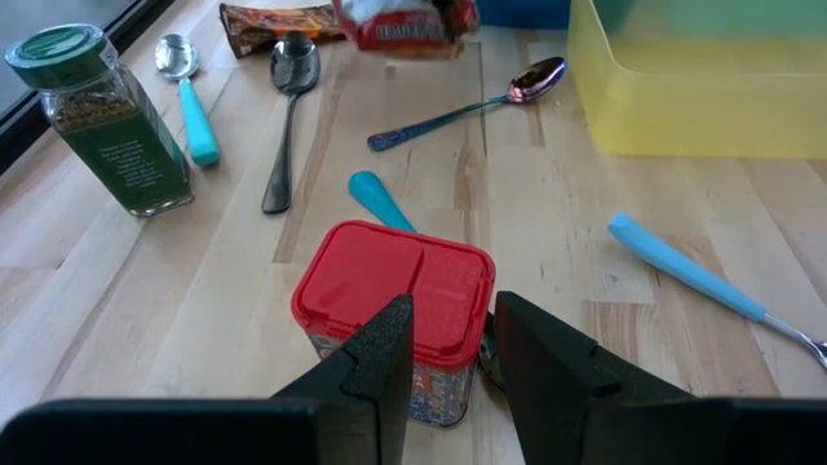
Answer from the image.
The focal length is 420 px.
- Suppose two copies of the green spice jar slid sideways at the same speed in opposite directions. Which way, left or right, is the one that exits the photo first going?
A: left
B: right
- A
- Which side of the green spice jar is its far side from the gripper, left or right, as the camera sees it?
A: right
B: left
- B
